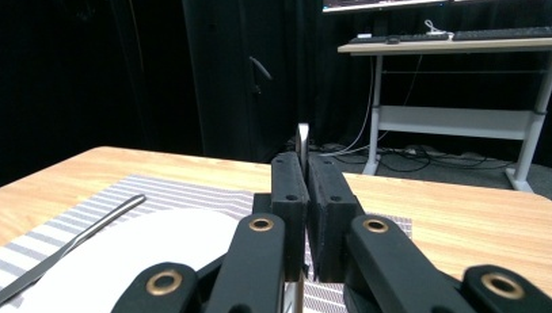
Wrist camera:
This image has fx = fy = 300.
Kindly provide the distance between the surface at 396,117 and the surface at 425,50. In m, please. No need to be exact.
0.5 meters.
Which is at a greater distance from the camera, the surface at 284,161 or the surface at 425,50?
The surface at 425,50.
How far off is the surface at 239,96 from whoever took this picture in m? No need to be exact.
1.5 meters.
Does the surface at 482,274 appear closer to the camera than the surface at 419,137 in this picture? Write 1 for yes and 0 for no.
1
Compute the depth of the surface at 383,63 in camera coordinates. In m, please. No need to be exact.
1.6 meters.
The surface at 396,117: less than 4 meters from camera? Write 1 for yes and 0 for no.
1
how far apart the surface at 419,137 and the surface at 383,63
In m, please. No need to be exact.
0.6 meters.
